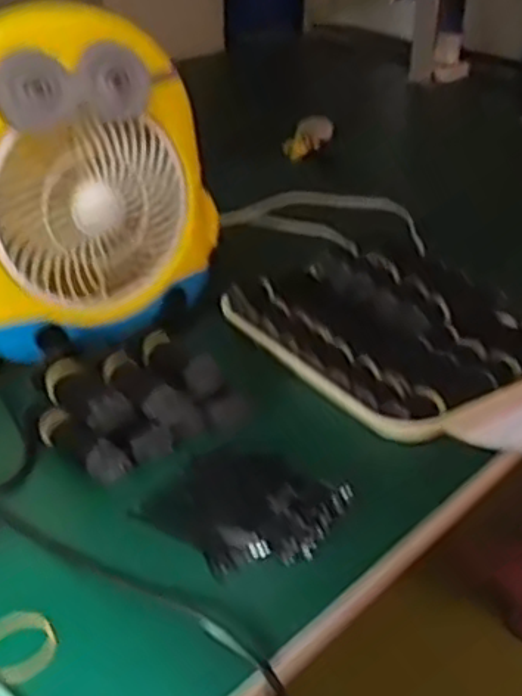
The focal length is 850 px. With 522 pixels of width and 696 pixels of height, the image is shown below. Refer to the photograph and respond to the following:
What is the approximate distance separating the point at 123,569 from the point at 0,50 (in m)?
0.411

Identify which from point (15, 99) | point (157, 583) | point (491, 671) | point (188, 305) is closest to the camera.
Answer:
point (157, 583)

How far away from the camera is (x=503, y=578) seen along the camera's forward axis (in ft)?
4.497

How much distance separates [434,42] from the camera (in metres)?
1.716

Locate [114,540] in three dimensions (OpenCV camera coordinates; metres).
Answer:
(-0.101, 0.133, 0.589)

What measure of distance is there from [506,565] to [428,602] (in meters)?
0.148

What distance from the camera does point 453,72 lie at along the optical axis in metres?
1.734

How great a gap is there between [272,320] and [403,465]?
0.702 feet

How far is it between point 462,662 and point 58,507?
101.4cm

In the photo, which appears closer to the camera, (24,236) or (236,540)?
(236,540)

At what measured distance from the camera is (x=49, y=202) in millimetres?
739

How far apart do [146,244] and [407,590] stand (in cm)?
86.2

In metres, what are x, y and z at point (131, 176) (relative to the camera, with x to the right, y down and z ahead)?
(-0.113, -0.151, 0.775)

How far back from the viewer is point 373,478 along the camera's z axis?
0.698m

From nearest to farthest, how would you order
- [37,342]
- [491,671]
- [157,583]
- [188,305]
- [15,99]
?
[157,583], [15,99], [37,342], [188,305], [491,671]

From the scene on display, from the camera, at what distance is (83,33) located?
73.3cm

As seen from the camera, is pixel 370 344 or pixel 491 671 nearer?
pixel 370 344

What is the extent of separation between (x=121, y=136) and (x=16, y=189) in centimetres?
10.1

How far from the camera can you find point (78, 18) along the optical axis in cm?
74.0

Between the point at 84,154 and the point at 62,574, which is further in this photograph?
the point at 84,154

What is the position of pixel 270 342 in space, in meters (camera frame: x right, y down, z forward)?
(0.010, -0.004, 0.796)

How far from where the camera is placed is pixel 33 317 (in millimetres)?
761

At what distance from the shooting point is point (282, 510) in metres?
0.588
